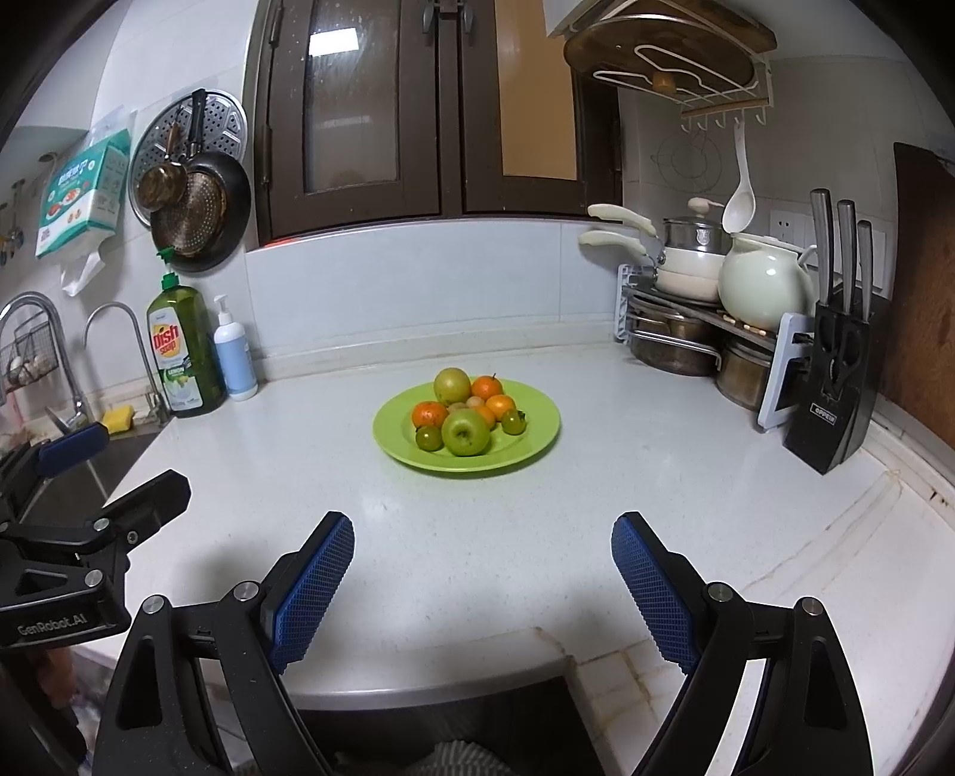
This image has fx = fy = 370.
Query: Imagine someone sliding the green soap bottle over to the green apple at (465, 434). Right or left, in the image?
Result: Right
Query: From the camera's view, to reach the green plate at (393, 429), which way must the green soap bottle travel horizontally?
Result: Right
Query: I'm curious, is the green apple narrower than 8 cm? Reply YES or NO.
Result: YES
